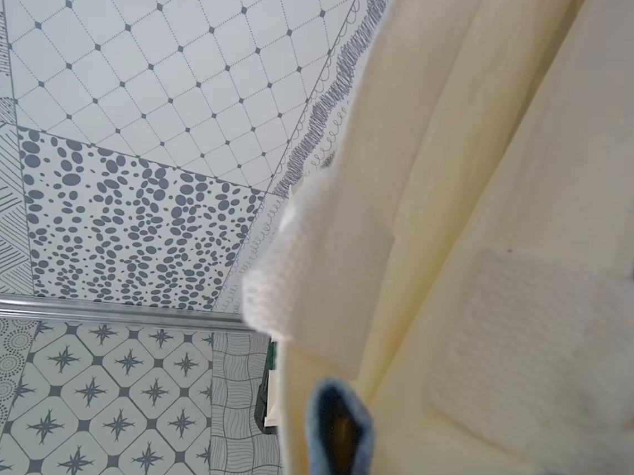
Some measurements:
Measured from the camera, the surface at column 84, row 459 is 649 mm away.
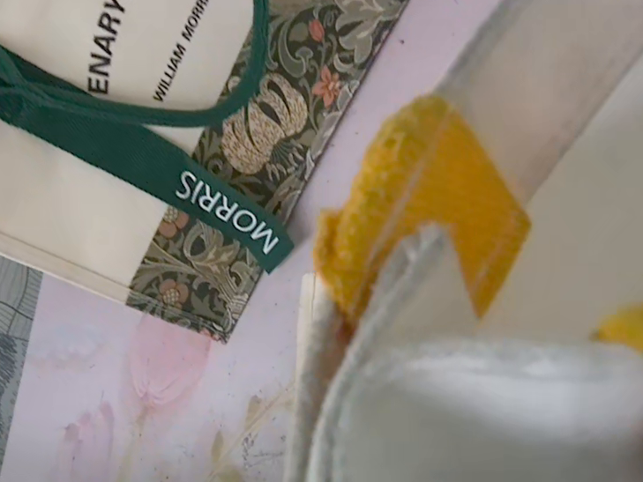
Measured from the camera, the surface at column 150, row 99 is 416 mm away.
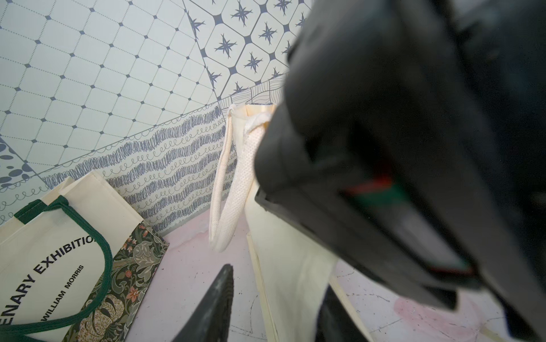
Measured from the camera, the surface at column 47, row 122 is 377 mm away.
